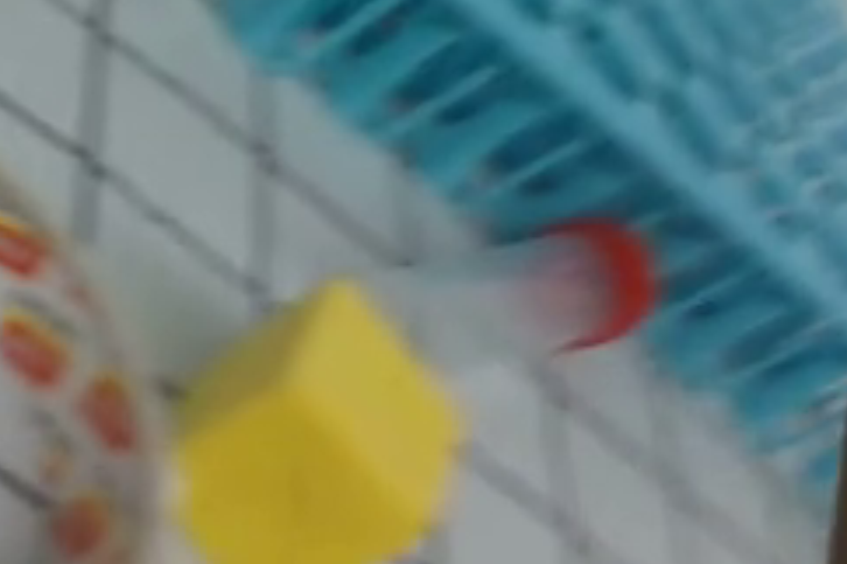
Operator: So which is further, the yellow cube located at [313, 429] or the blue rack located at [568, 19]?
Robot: blue rack
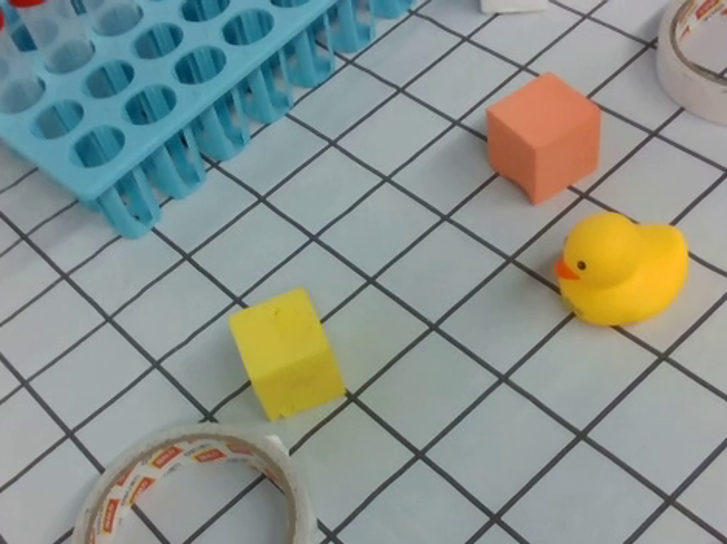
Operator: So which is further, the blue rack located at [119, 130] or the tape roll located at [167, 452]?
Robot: blue rack
